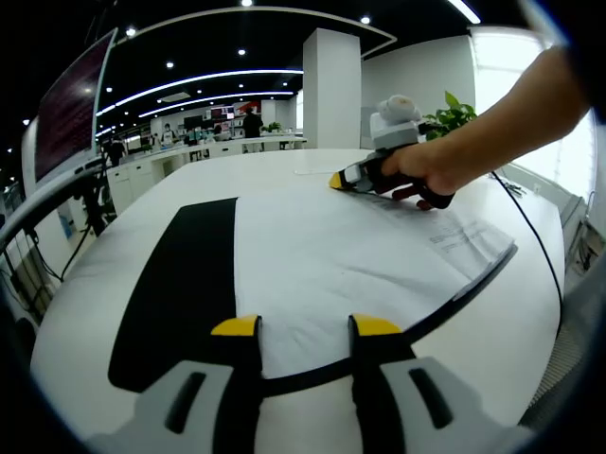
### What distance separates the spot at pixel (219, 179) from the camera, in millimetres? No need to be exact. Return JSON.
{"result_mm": 483}

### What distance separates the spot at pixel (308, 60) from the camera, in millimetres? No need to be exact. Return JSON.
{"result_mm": 2324}

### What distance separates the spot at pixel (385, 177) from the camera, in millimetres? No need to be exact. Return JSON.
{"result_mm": 258}

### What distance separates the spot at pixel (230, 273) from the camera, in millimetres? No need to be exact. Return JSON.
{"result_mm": 164}

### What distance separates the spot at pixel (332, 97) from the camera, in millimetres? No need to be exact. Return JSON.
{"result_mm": 2399}

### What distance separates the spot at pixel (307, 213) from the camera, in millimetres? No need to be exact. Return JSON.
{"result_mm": 265}

